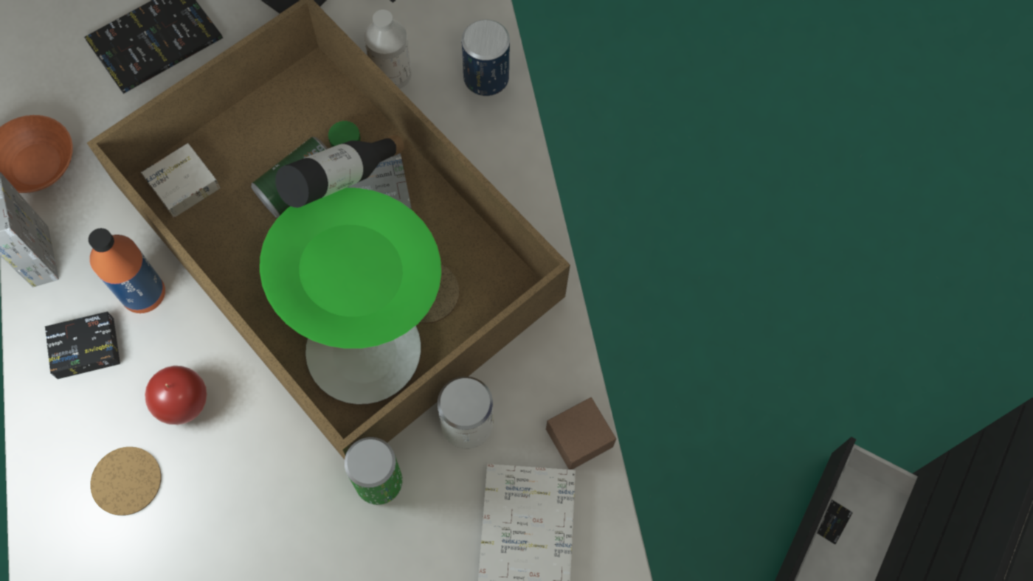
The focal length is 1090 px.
Input: camera distance: the spot at pixel [122, 554] less than the bowl at [34, 152]?
Output: yes
Input: Compute the depth of the box at [181, 180] in camera coordinates. Answer in a sentence.
Output: The range from the camera to the box at [181, 180] is 1.66 m.
Input: Report the point-to-point distance between the box at [181, 180] and the bowl at [34, 152]. Answer in a sentence.
Output: From the box at [181, 180] to the bowl at [34, 152] it is 0.25 m.
Input: the can at [373, 470] vs the spot at pixel [640, 514], which is further away
Answer in a sentence.
Output: Measured from the camera, the farther of the can at [373, 470] and the spot at pixel [640, 514] is the spot at pixel [640, 514].
Input: How far off is the cap at [343, 133] from whoever took this picture? Answer in a sentence.
Output: The cap at [343, 133] lies at roughly 1.71 m from the camera.
